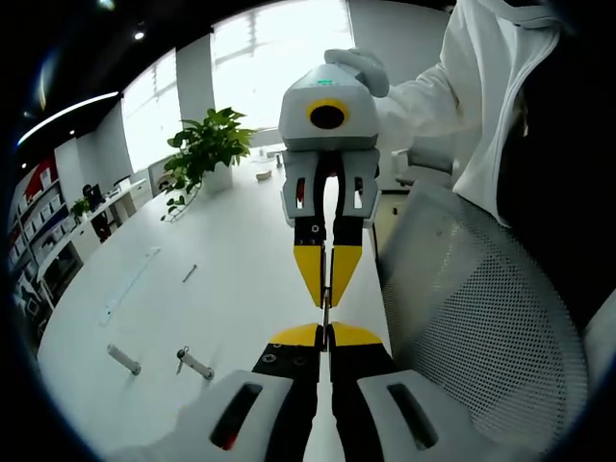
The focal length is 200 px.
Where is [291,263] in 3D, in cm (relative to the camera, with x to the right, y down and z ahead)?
(-5.5, 5.2, 36.9)

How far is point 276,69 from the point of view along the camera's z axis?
175.4 centimetres

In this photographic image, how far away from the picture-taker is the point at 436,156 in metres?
1.642

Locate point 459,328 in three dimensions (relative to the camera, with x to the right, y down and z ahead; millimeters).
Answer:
(153, 104, 170)

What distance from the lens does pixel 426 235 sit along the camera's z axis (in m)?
0.259

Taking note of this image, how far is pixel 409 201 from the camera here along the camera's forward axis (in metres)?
0.295

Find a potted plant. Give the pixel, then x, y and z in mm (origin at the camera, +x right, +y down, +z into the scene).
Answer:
[204,155], at (-447, -303, 643)

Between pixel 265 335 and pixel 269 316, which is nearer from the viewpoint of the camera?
pixel 265 335

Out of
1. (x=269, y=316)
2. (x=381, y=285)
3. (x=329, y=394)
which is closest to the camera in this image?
(x=329, y=394)

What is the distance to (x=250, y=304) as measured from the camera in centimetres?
29.3

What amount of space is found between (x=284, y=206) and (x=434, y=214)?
205 millimetres

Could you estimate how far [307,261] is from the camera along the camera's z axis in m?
0.148

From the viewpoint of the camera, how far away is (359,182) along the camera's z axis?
160mm

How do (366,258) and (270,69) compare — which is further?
(270,69)

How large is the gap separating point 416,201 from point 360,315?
184 mm

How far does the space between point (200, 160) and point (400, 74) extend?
224.4 cm

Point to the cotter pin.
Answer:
[325, 316]

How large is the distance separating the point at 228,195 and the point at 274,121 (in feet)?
6.098

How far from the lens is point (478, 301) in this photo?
0.160 metres
